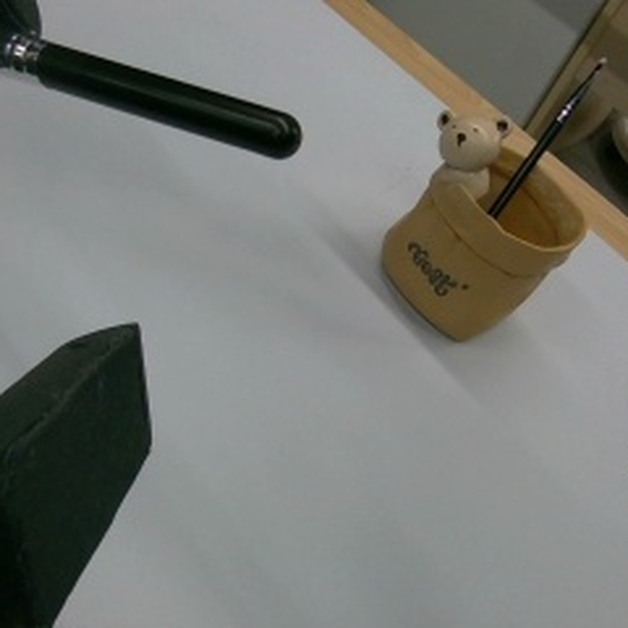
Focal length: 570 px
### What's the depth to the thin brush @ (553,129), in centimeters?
~28.9 centimeters

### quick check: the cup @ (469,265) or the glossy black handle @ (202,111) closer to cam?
the glossy black handle

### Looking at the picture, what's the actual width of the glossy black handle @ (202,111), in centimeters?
~1.1 centimeters

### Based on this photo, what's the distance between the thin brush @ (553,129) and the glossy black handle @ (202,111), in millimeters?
~209 millimeters

